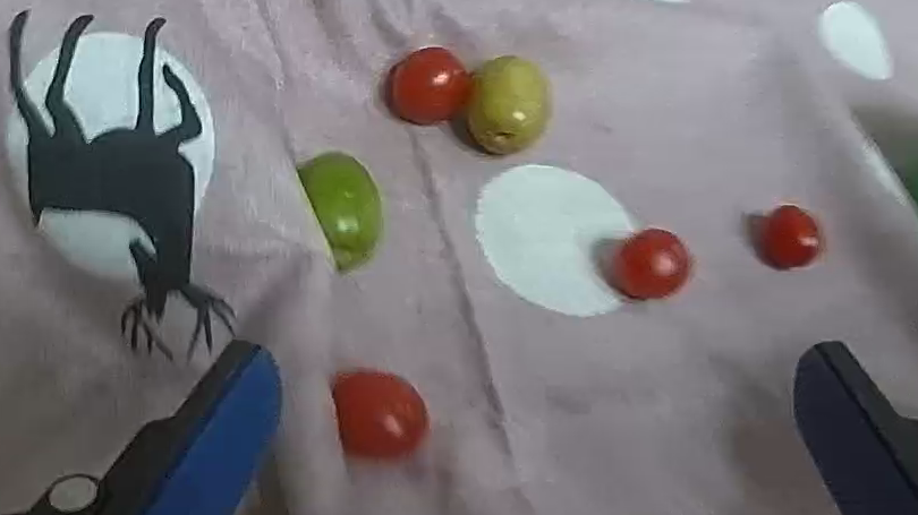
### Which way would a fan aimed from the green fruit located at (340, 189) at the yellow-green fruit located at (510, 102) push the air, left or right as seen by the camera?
right

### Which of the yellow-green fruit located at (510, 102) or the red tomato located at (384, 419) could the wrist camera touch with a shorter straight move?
the red tomato

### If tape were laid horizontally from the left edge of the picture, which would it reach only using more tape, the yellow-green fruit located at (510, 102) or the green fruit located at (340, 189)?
the yellow-green fruit

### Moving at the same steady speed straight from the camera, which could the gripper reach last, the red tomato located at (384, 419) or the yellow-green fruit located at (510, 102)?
the yellow-green fruit

